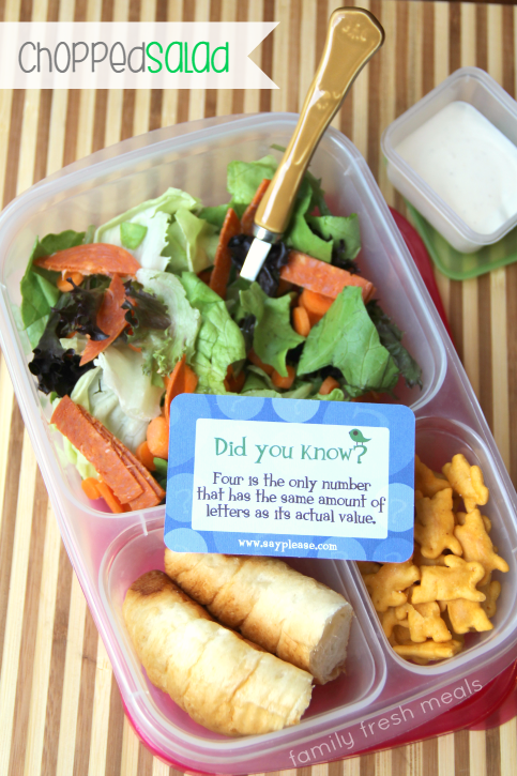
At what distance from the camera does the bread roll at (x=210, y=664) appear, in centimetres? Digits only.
34.1
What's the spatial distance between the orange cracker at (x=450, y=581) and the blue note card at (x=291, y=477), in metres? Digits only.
0.081
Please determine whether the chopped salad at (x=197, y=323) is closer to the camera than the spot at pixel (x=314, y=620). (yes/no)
no
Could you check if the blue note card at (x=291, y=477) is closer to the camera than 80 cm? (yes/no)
yes
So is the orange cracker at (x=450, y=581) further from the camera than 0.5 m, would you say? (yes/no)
no
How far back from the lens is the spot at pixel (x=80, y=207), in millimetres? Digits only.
428
